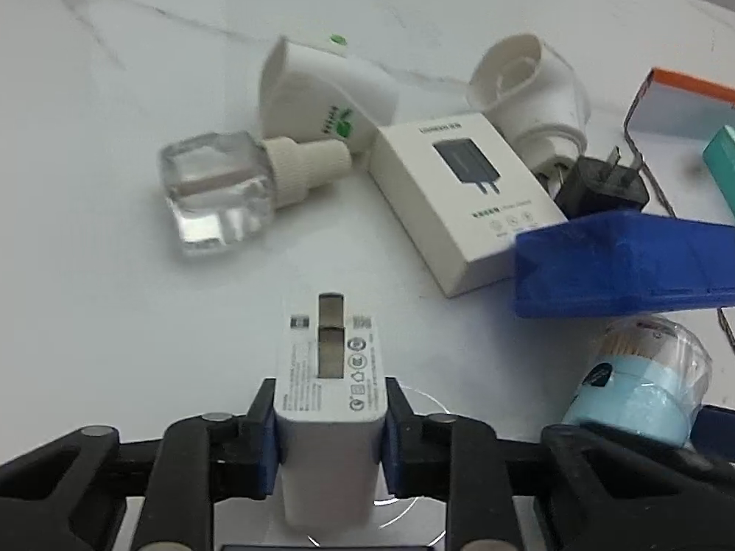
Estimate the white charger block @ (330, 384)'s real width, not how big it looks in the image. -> I'd say 0.024 meters.
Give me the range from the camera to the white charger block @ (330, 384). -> I'd estimate 0.127 meters.
